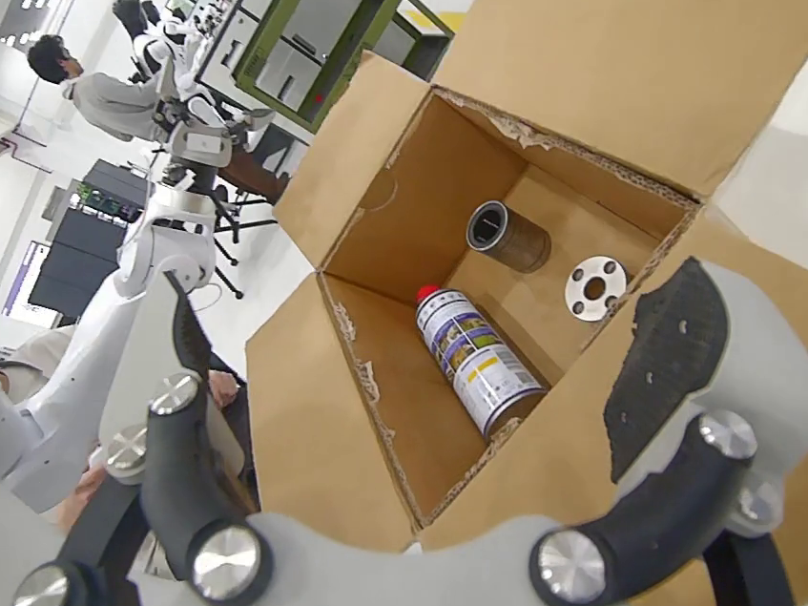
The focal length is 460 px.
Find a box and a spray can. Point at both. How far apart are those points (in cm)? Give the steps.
Box: at (646, 42), depth ≈ 23.9 cm
Spray can: at (475, 360), depth ≈ 39.7 cm
Difference across the image ≈ 22.0 cm
Depth difference = 39.7 − 23.9 = 15.8 cm
Total distance = √(difference across the image² + depth difference²) = √(22.0² + 15.8²) = 27.1 cm
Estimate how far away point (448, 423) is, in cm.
36.7
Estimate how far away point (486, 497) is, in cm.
24.0
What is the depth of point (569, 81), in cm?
28.1
